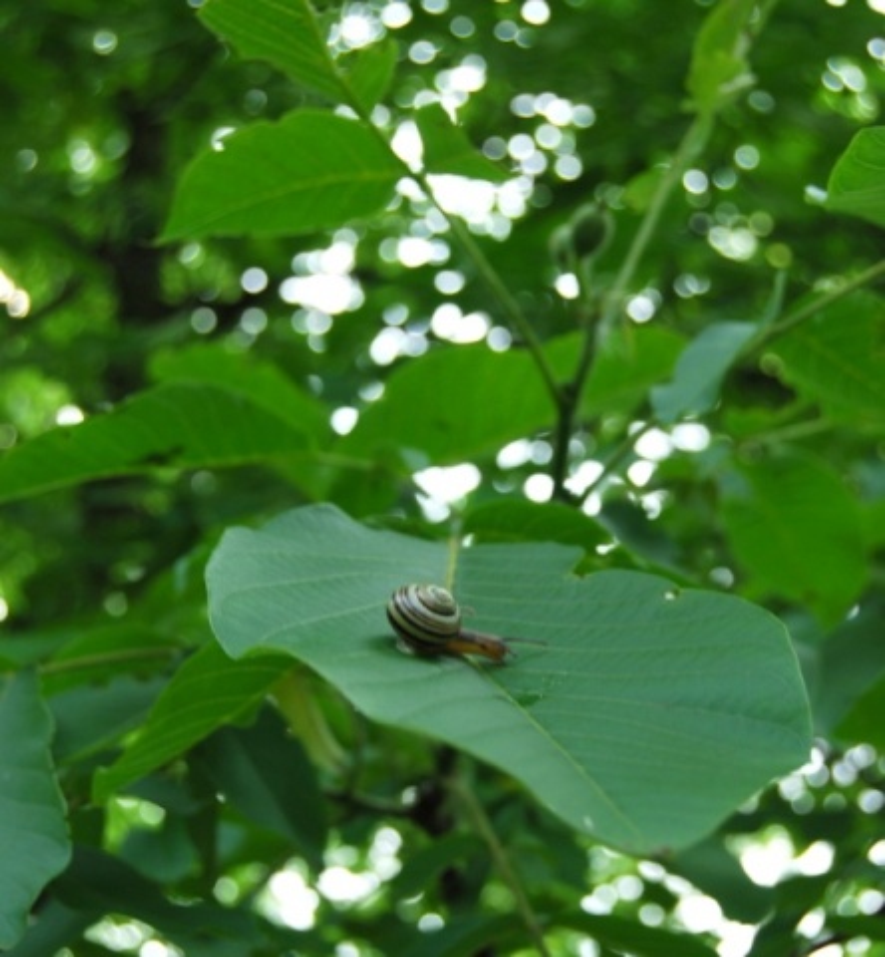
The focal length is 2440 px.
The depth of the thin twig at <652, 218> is 0.802 m.
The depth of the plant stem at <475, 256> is 0.751 m.
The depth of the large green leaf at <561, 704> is 0.544 m.
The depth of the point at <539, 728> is 0.530 m.
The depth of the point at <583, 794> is 0.503 m.
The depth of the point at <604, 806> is 0.500 m.
